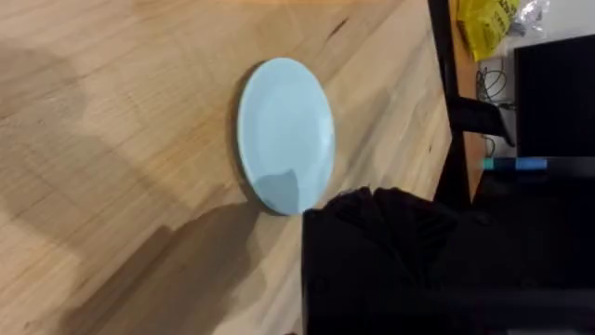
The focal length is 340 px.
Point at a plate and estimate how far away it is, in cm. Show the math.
Pixel: (285, 128)
Edge pixels: (275, 58), (297, 213)
Size in pixels = √((297 - 275)² + (213 - 58)²) = 157 px
Real size ≈ 11.2 cm
Distance = focal length · real size / size in pixels = 340 · 11.2 / 157 = 24.3 cm
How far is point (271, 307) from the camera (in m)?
0.239
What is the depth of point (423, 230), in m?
0.156
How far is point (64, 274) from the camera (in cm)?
13.7
